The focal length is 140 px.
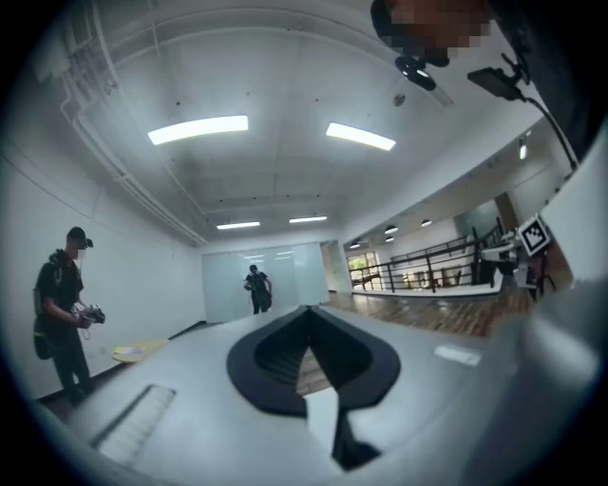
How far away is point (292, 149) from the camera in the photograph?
2533 mm

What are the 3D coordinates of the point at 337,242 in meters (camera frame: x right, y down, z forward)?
(1.263, 0.072, 5.336)

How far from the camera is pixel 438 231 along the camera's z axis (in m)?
3.817

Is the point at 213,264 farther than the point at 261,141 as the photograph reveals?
Yes

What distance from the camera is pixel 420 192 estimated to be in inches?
92.17

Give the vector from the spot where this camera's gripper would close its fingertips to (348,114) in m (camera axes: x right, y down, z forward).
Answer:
(0.726, -2.167, 1.789)

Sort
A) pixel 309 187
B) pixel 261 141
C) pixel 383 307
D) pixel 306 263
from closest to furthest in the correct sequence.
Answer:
pixel 261 141, pixel 383 307, pixel 309 187, pixel 306 263

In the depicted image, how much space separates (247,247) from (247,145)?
3020 millimetres

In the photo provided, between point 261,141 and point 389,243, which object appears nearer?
point 261,141

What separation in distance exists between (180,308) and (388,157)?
609.8 centimetres

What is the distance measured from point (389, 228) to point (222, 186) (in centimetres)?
513.6

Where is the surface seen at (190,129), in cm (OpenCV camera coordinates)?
(-113.1, -110.9, 99.7)

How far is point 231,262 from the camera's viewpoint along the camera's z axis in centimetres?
416.7

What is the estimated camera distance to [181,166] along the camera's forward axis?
212.1 centimetres

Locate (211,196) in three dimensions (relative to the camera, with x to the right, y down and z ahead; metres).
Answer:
(-2.399, -1.133, 3.283)

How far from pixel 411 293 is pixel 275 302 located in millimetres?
3738

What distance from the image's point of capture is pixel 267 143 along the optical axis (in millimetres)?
2281

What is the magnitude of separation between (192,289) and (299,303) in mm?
3194

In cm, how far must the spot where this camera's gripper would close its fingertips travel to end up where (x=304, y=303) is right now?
474.5

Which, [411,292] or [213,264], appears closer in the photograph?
[411,292]

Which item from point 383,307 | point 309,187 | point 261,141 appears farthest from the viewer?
point 309,187

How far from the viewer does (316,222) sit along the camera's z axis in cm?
524.7

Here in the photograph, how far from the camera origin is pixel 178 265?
283.2 cm

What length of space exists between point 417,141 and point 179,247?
232.08 inches

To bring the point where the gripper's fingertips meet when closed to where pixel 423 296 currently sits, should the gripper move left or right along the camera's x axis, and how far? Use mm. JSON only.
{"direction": "right", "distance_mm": 2520}

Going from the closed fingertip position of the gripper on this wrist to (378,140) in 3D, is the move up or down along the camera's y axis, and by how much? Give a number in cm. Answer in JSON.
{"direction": "up", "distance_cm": 141.1}

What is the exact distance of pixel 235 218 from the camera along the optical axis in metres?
4.455
